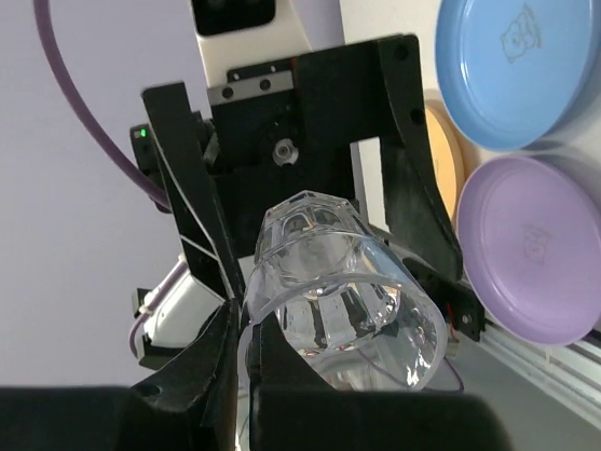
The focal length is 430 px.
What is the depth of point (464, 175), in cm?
51.8
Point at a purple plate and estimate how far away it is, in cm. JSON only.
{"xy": [528, 222], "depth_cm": 43.7}
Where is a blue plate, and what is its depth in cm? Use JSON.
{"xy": [516, 56], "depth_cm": 39.8}
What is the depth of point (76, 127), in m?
0.773
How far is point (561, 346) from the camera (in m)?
0.401
